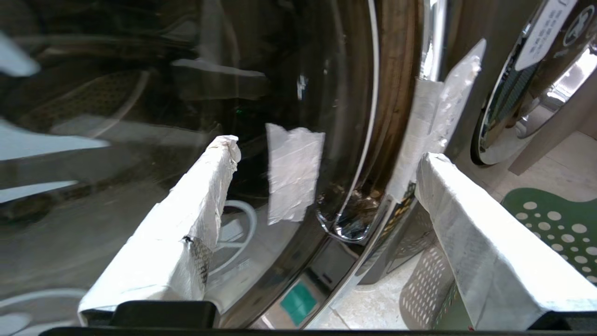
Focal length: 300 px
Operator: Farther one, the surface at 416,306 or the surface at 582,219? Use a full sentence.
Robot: As for the surface at 416,306 and the surface at 582,219, the farther away is the surface at 416,306.
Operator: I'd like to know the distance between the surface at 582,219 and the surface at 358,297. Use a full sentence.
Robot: Measured in 3D, the distance from the surface at 582,219 to the surface at 358,297 is 17.9 inches.
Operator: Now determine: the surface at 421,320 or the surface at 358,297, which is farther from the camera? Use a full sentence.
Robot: Ranking the surface at 421,320 and the surface at 358,297 by depth, the farther comes out as the surface at 358,297.
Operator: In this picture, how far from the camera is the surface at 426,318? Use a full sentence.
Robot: The z-distance from the camera to the surface at 426,318 is 23.3 inches.
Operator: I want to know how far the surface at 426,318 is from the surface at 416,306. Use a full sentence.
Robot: The distance of the surface at 426,318 from the surface at 416,306 is about 2.0 inches.
